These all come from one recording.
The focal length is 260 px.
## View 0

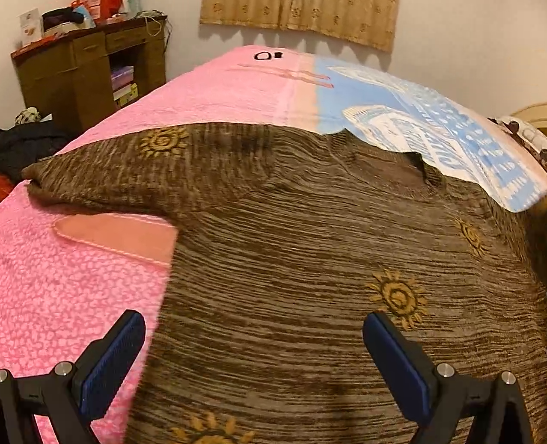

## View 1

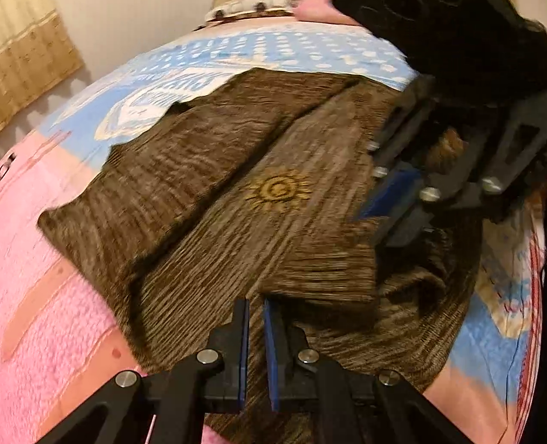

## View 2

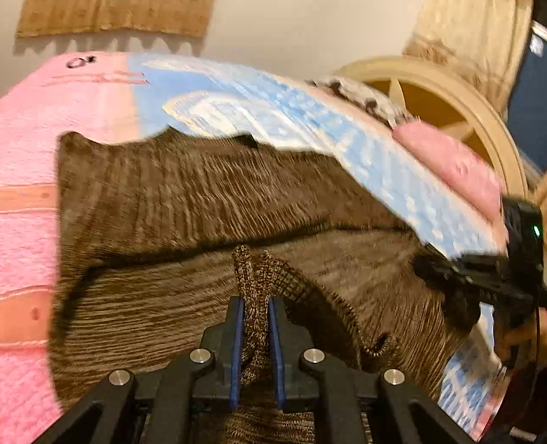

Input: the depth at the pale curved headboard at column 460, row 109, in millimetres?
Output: About 1091 mm
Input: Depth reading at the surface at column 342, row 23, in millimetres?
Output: About 1632 mm
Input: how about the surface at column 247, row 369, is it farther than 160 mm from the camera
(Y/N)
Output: N
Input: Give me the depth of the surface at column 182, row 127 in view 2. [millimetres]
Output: About 367 mm
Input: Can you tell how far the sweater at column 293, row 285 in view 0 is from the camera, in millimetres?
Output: About 174 mm
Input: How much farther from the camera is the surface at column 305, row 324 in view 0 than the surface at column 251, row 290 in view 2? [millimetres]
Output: 25 mm
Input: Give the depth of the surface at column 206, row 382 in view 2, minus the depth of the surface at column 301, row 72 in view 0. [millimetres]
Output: -605 mm
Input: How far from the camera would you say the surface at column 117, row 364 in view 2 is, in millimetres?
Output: About 109 mm
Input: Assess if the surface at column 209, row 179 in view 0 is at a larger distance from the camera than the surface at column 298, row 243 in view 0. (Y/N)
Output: Y
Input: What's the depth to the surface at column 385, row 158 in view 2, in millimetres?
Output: About 656 mm
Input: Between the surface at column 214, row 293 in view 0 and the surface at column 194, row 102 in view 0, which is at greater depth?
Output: The surface at column 194, row 102 in view 0
